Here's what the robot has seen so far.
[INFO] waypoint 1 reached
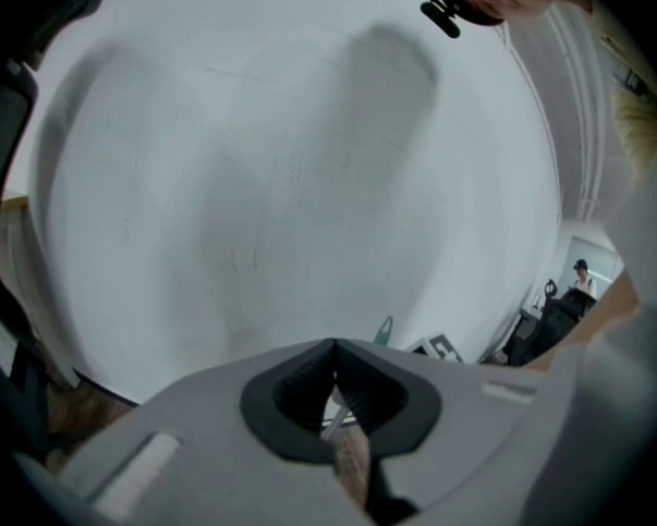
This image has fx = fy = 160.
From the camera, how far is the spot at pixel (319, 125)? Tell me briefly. Roughly 20.2 cm from the viewpoint.
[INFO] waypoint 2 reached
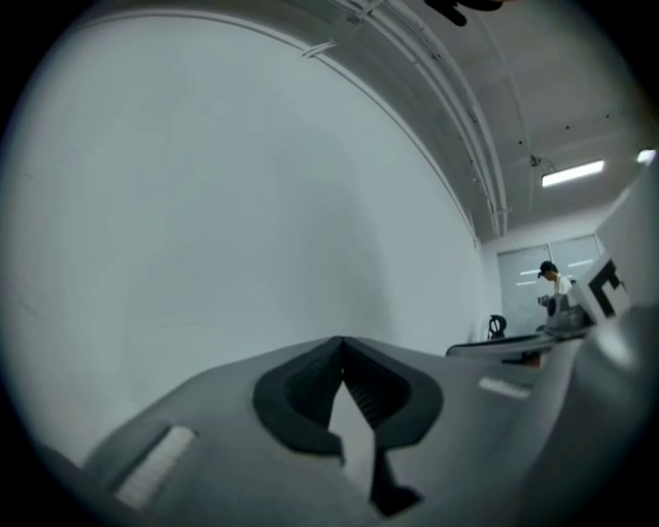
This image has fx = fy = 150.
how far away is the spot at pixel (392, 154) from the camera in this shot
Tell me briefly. Estimated at 51.5 cm.
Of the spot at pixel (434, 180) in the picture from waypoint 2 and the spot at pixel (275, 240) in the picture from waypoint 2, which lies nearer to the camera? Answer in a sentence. The spot at pixel (275, 240) in the picture from waypoint 2 is closest.
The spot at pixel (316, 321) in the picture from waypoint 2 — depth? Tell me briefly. Looks like 24.1 cm.
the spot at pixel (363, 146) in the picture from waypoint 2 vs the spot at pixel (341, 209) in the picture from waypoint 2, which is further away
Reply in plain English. Looks like the spot at pixel (363, 146) in the picture from waypoint 2.
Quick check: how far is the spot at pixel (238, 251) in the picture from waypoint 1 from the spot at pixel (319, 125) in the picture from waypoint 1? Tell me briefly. approx 23.0 cm
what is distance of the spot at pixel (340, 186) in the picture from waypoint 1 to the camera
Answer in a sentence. It's roughly 24.6 cm from the lens.
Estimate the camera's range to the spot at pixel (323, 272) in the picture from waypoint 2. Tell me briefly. Approximately 26.2 cm.
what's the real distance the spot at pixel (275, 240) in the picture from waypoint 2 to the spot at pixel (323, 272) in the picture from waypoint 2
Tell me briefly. Straight line: 9.5 cm.
